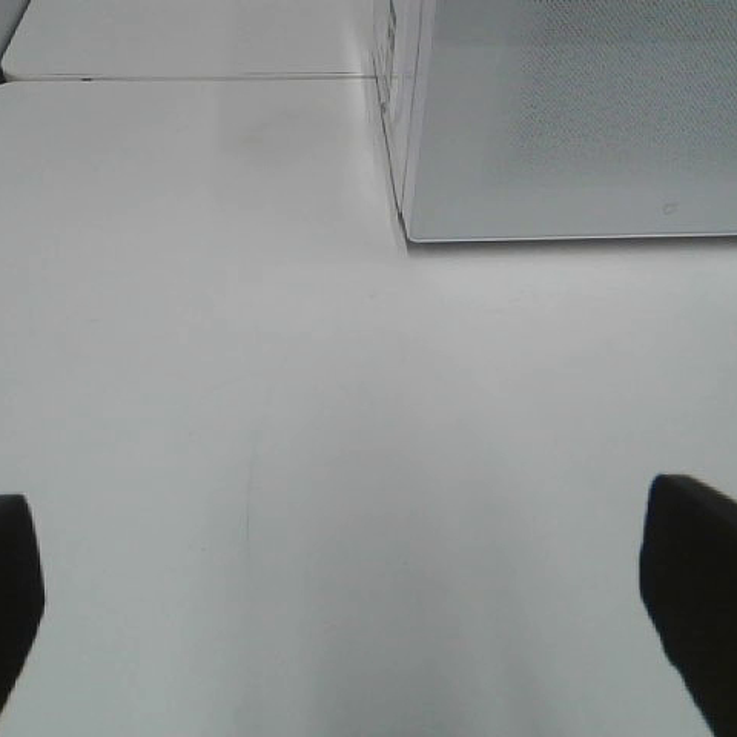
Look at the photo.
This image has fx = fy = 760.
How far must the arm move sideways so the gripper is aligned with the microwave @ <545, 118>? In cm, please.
right 13.3 centimetres
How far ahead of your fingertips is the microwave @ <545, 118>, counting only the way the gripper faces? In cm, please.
37.0 centimetres
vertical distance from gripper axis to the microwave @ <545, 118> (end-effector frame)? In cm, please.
up 3.2 centimetres
